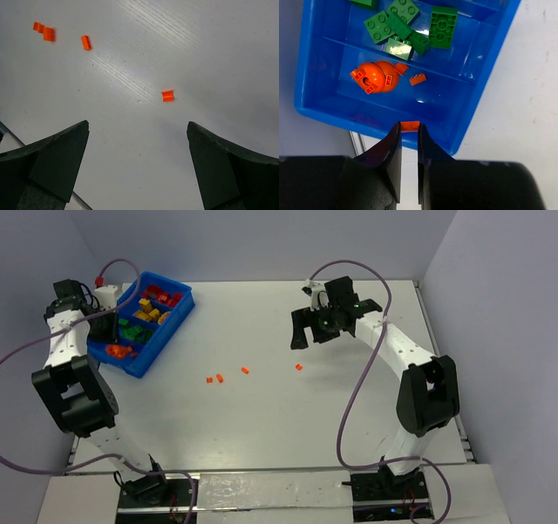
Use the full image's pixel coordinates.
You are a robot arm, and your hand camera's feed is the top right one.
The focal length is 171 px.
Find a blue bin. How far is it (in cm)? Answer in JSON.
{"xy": [326, 113], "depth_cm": 20.1}
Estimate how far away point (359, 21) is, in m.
0.24
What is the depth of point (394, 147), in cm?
9.1
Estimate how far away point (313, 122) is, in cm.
23.5
